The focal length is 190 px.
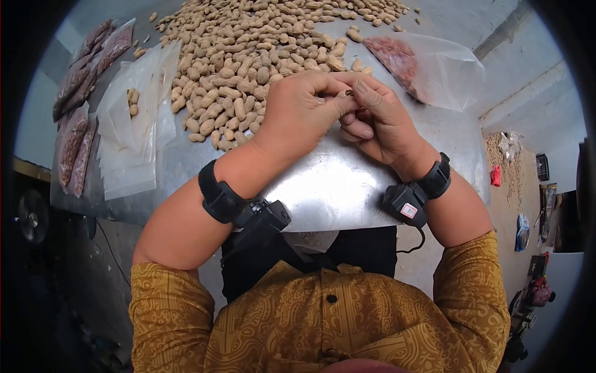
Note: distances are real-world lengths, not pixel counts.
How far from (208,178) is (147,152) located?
167 millimetres

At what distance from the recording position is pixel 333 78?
167 millimetres

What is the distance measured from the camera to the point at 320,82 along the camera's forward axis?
0.155 metres

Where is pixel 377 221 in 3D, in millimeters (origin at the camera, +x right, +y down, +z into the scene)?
(105, 49, 248)

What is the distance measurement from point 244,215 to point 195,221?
0.177 ft

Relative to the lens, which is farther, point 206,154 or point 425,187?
point 206,154

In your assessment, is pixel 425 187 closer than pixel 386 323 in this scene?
No

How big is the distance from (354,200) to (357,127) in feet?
0.317

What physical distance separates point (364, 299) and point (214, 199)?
204mm

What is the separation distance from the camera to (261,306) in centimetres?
19.0

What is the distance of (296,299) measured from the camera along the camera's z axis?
8.05 inches

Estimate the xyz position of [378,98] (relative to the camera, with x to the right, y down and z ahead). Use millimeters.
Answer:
(73, -83, 157)

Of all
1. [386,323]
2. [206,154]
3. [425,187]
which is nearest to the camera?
[386,323]

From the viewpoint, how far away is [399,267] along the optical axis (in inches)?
40.44

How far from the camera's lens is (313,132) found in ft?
0.550

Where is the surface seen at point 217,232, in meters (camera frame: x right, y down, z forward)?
(-0.091, 0.050, 0.187)

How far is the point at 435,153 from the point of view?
0.188 m

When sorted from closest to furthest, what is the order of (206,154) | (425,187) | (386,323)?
(386,323)
(425,187)
(206,154)

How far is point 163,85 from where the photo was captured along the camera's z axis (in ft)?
0.753

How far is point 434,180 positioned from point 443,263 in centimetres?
14.4

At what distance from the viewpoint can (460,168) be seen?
26.2 centimetres

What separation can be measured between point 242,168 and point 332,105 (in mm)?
105
